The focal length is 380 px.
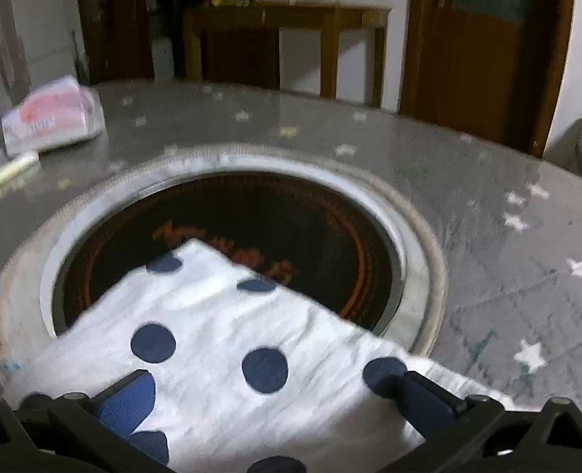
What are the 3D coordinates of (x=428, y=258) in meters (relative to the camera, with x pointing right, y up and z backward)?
(0.093, -0.013, -0.242)

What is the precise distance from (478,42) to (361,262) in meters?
2.143

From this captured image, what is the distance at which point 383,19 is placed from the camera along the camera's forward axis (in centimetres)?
173.0

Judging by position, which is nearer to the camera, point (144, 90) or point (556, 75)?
point (144, 90)

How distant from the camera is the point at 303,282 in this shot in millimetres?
226

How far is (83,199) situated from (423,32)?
2.042m

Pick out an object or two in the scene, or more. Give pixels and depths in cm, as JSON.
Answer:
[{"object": "table", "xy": [530, 246], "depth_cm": 25.4}, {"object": "inset cooker", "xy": [256, 216], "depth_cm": 28.3}]

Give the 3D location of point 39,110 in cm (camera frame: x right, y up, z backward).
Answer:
(-29.8, 16.3, -36.4)

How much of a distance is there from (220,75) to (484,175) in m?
2.581

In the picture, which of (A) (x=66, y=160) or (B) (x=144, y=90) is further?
(B) (x=144, y=90)

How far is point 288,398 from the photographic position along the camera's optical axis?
0.140 meters

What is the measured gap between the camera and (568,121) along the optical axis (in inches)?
59.34

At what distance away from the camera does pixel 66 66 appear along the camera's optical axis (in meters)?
2.693

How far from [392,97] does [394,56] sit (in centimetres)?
25.4

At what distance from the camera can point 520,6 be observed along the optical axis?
149.0 centimetres

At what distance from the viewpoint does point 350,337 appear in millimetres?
163

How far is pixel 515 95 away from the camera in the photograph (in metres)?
1.773

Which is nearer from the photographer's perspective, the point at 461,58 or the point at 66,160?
the point at 66,160
